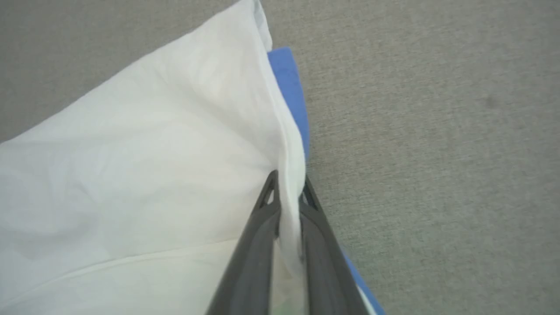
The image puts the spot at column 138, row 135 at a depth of 6.1 inches.
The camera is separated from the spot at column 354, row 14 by 5.8 inches.
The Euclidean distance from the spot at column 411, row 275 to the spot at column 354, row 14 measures 6.7 inches.
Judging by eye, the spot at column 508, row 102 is 5.1 inches from the camera.
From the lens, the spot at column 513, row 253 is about 4.6 inches away.
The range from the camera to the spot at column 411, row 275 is 4.7 inches.
